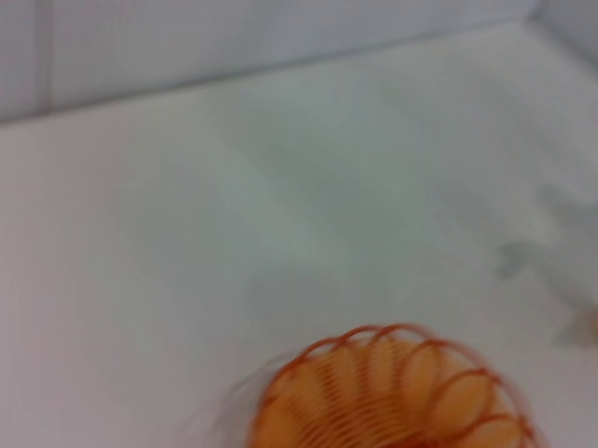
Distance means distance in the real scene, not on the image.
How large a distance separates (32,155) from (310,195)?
0.675 ft

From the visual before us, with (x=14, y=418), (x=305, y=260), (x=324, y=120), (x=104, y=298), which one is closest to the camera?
(x=14, y=418)

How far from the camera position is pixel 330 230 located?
1.465 ft

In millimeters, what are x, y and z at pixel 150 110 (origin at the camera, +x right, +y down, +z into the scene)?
(-113, -92, 455)

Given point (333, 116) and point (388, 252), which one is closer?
point (388, 252)

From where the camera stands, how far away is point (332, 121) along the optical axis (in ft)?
1.76

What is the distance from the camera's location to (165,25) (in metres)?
0.43

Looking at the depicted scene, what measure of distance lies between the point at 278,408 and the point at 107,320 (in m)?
0.11

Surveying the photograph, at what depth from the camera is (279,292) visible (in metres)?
0.39

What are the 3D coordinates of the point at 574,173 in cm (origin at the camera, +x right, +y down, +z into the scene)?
(31.4, -6.0, 64.2)

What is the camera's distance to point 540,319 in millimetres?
470

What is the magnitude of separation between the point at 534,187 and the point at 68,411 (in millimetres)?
491

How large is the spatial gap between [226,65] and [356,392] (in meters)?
0.30

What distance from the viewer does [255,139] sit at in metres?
0.48

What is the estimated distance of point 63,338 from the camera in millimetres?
318

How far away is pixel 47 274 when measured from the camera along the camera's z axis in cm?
33.8

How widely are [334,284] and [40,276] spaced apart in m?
0.20

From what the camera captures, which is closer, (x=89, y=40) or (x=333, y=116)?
(x=89, y=40)

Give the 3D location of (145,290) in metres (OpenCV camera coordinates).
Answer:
(-0.092, 0.040, 0.355)

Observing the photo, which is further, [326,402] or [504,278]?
[504,278]

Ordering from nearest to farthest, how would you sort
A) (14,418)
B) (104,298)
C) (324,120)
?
(14,418) < (104,298) < (324,120)

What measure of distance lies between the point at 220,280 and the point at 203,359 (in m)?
0.06

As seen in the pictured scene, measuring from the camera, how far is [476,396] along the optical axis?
38.9cm
